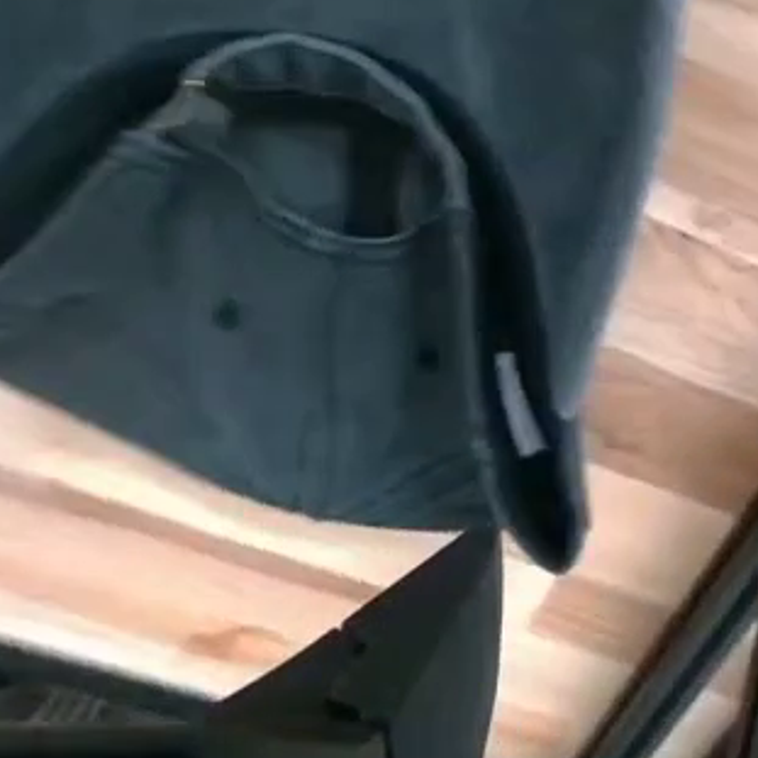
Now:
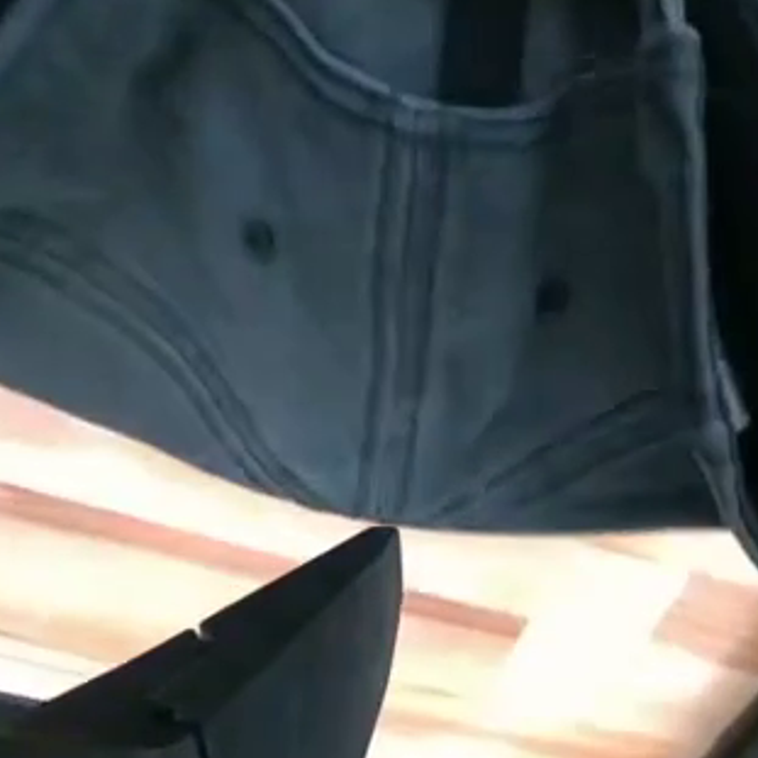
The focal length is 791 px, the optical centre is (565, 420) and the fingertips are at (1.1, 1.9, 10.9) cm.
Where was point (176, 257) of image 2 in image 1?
[174, 325]
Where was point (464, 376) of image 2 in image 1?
[368, 413]
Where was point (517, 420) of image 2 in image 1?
[406, 445]
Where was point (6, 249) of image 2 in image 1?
[66, 318]
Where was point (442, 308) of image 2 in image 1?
[343, 365]
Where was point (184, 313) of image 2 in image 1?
[179, 362]
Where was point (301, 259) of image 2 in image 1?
[254, 328]
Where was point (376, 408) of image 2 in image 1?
[306, 433]
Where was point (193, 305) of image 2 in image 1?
[185, 358]
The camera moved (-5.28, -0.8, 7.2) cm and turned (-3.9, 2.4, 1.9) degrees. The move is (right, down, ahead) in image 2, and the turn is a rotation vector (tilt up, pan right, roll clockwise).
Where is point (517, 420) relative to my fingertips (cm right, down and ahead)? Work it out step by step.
In image 1: (406, 445)
Lens distortion: small
With the camera's turn undone = (406, 445) rotated by (3.9, -2.4, -1.9) degrees = (371, 397)
Shift in x = 371 − 517 = -146 px
Pixels from centre = 371 − 565 = -194 px
Depth = (focal length × move right − pixels from centre × move ahead) ÷ shift = (791 × (-5.28) − (-194) × 7.2) ÷ (-146) = (-4176.48 − (-1396.8)) ÷ (-146) = -2779.68 ÷ (-146) = 19.0 cm
Right of the camera = (x − centre x) × depth ÷ focal length = (517 − 565) × 19.0 ÷ 791 = -1.2 cm
Down from the camera = (y − centre y) × depth ÷ focal length = (420 − 420) × 19.0 ÷ 791 = 0.0 cm
From the fingertips = (right, down, depth) − fingertips = (-1.2, 0.0, 19.0) − (1.1, 1.9, 10.9) = (-2.3, -1.9, 8.1) cm
Between the fingers? no
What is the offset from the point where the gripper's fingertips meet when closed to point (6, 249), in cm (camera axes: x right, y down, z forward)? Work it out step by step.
In image 1: (66, 318)
Lens distortion: small
With the camera's turn undone = (66, 318) rotated by (3.9, -2.4, -1.9) degrees = (8, 277)
Shift in y = 277 − 249 = 28 px
Pixels from centre = 277 − 420 = -143 px
Depth = (focal length × move down − pixels from centre × move ahead) ÷ shift = (791 × (-0.8) − (-143) × 7.2) ÷ 28 = (-632.8 − (-1029.6)) ÷ 28 = 396.8 ÷ 28 = 14.2 cm
Right of the camera ≈ -10.2 cm
Down from the camera ≈ -3.1 cm
From the fingertips = (right, down, depth) − fingertips = (-10.2, -3.1, 14.2) − (1.1, 1.9, 10.9) = (-11.3, -5.0, 3.3) cm
Between the fingers? no
